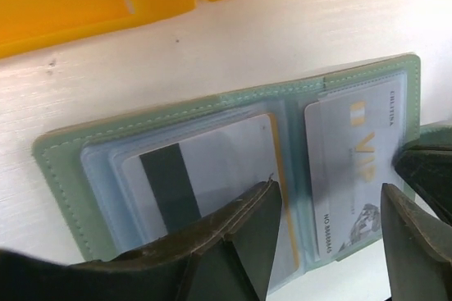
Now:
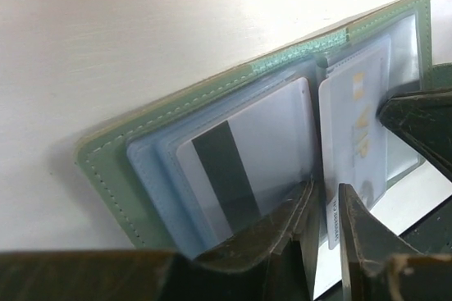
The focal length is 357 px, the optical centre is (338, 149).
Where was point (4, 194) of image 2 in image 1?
out of view
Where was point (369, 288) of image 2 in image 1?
on the gripper
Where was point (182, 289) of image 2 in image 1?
on the gripper
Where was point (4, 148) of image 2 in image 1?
out of view
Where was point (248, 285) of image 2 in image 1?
on the gripper
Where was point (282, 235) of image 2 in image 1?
on the gripper
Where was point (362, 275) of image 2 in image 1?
on the gripper
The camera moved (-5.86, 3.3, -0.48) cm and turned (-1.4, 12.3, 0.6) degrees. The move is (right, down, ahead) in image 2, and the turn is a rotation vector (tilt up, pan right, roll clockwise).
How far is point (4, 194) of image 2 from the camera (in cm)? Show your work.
Match in image 1: out of view, so can't triangulate
Estimated depth: about 9.0 cm
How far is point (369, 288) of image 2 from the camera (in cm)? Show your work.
Match in image 1: it moves with the camera, so can't triangulate
Estimated depth: about 4.2 cm
